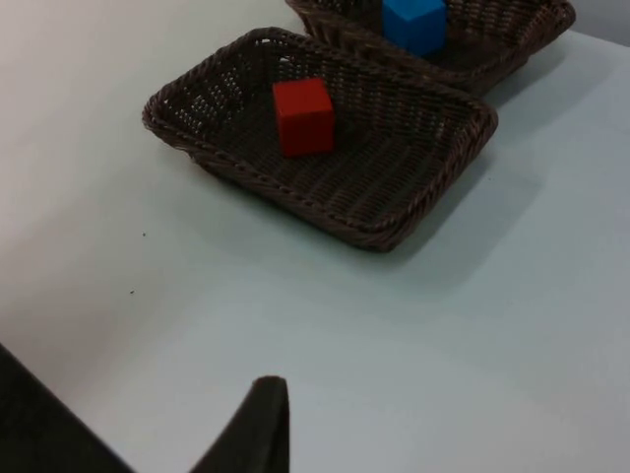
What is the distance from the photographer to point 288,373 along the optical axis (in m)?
0.44

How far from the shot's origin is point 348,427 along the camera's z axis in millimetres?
406

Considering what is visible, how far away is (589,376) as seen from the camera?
419 mm

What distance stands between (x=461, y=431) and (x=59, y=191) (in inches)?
17.01

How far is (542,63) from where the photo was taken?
26.43 inches

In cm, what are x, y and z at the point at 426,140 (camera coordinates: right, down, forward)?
(10.7, -10.7, 56.8)

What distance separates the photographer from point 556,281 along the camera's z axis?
0.47 meters

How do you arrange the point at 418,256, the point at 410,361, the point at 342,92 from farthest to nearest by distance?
1. the point at 342,92
2. the point at 418,256
3. the point at 410,361

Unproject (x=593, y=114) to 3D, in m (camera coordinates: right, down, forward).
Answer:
(0.280, -0.139, 0.607)

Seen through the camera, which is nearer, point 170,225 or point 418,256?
point 418,256

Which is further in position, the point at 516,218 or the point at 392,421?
the point at 516,218

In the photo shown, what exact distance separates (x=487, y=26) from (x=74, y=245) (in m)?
0.50

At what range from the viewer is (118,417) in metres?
0.42

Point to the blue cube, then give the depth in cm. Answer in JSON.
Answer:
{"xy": [413, 22], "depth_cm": 62.5}

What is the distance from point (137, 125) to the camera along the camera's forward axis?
25.65 inches

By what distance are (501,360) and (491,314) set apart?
3.9 centimetres

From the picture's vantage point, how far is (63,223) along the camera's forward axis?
560 mm

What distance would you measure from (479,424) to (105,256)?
33.7 centimetres
